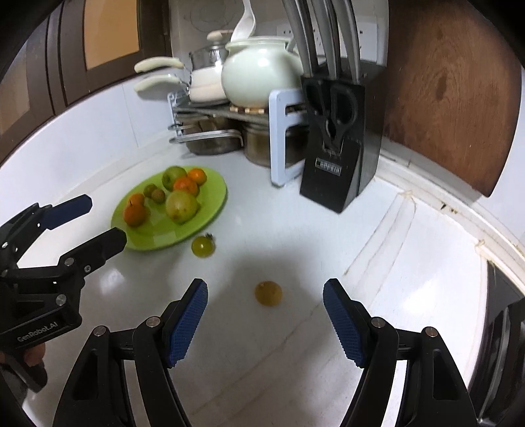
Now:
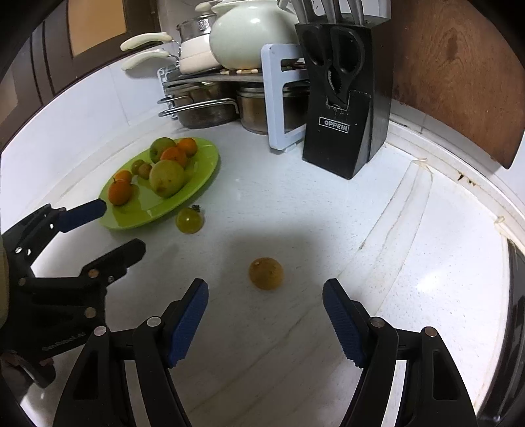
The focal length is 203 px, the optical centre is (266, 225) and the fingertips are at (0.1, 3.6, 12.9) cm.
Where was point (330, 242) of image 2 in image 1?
[320, 268]
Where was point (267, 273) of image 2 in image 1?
[270, 292]
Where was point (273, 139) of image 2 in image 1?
[275, 175]
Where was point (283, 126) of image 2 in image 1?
[284, 165]
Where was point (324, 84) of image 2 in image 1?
[321, 130]
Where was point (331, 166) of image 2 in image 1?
[324, 201]
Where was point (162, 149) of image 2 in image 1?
[175, 178]
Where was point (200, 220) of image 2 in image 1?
[212, 246]
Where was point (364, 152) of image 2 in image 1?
[353, 189]
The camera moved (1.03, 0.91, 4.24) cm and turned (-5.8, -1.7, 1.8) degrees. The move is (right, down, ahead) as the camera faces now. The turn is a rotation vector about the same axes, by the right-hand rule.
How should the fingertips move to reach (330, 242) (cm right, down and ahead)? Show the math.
Same point in image 1: (320, 268)
Lens distortion: small
With the camera's turn undone = (320, 268) rotated by (5.8, 1.7, -1.8) degrees = (327, 245)
Disparity in x = 327 - 330 = -3 px, too small to triangulate
Depth: about 19.1 cm
Right of the camera: about 6.4 cm
Down from the camera: about 1.7 cm
From the fingertips = (right, down, depth) - fingertips = (6.4, 1.7, 19.1) - (0.1, 3.6, 12.9) = (6.3, -1.9, 6.2) cm
Between the fingers? no
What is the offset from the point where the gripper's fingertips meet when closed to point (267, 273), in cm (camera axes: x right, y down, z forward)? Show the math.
Same point in image 1: (270, 292)
Lens distortion: small
With the camera's turn undone = (270, 292) rotated by (5.8, 1.7, -1.8) degrees = (278, 270)
Disparity in x = 278 - 267 = 11 px
Pixels from centre = 278 - 266 = 12 px
Depth = (focal length * move right - pixels from centre * move ahead) / disparity = (203 * 1.03 - 12 * 4.24) / 11 = (209.09 - 50.88) / 11 = 158.21 / 11 = 14.4 cm
Right of the camera = (x - centre x) * depth / focal length = (267 - 266) * 14.4 / 203 = 0.1 cm
Down from the camera = (y - centre y) * depth / focal length = (273 - 225) * 14.4 / 203 = 3.4 cm
From the fingertips = (right, down, depth) - fingertips = (0.1, 3.4, 14.4) - (0.1, 3.6, 12.9) = (0.0, -0.2, 1.5) cm
Between the fingers? maybe
